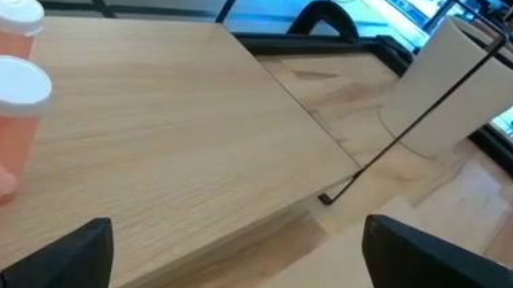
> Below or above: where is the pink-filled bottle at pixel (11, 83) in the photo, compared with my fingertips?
above
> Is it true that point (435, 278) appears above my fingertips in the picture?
no
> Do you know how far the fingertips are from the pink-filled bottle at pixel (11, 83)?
0.096 meters
